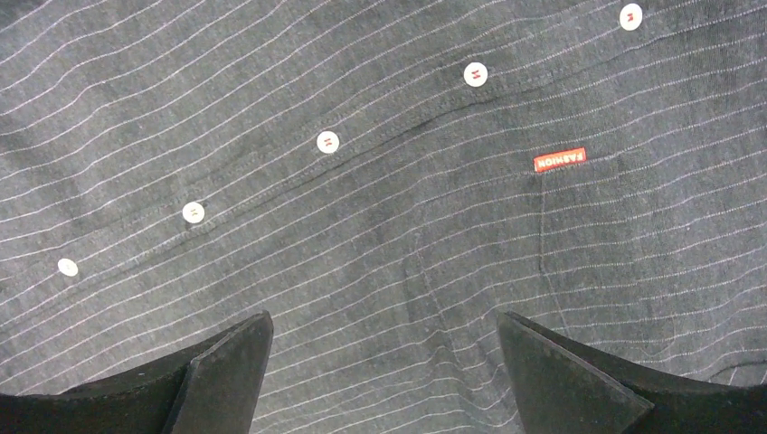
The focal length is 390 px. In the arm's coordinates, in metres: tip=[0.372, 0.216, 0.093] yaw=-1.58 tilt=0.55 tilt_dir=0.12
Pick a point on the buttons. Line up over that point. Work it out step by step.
Buttons: pixel (327, 143)
Spot straight below the gripper: (394, 261)
Error right in the image ≈ -0.037 m
Error up in the image ≈ 0.065 m
Image right, in the arm's axes = (cos(yaw), sin(yaw)) = (cos(-1.58), sin(-1.58)) = (-0.009, -1.000)
Image up, in the arm's axes = (-sin(yaw), cos(yaw)) = (1.000, -0.009)
Move = error right * image right + error up * image up = -0.037 * (-0.009, -1.000) + 0.065 * (1.000, -0.009) = (0.065, 0.036) m
New position = tip + move = (0.372, 0.216) + (0.065, 0.036) = (0.437, 0.252) m
Length of the move = sqrt(0.065^2 + 0.036^2) = 0.074 m
Lined up before moving (within 0.02 m)? 0.074 >= 0.02, so no
